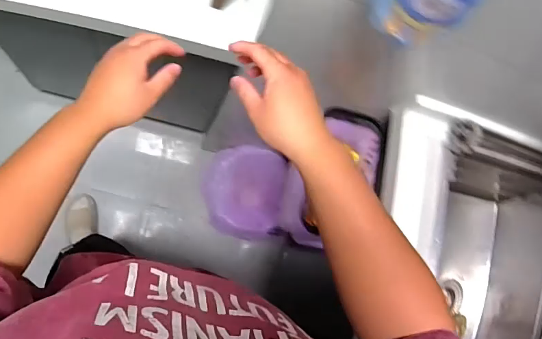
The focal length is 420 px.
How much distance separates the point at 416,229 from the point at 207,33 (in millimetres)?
487

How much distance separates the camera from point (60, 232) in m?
1.238

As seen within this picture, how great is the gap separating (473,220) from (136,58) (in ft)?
2.915

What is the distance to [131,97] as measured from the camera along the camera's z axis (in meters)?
0.393

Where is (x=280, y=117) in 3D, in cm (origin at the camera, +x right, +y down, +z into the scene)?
(1.0, -5.0, 40.4)

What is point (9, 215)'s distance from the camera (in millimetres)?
303

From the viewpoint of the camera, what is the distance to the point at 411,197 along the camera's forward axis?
71.0cm

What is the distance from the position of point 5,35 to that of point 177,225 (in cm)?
84.8

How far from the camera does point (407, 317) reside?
0.352 meters

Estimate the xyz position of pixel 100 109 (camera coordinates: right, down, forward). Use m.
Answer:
(-0.160, -0.056, 0.372)

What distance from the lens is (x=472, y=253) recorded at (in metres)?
0.962

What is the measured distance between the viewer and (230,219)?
1.142 meters

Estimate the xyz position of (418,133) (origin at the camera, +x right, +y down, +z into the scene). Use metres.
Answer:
(0.266, -0.059, 0.720)

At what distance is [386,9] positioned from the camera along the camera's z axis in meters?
0.346

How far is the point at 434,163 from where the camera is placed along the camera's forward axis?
737 mm

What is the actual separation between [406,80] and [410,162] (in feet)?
0.476
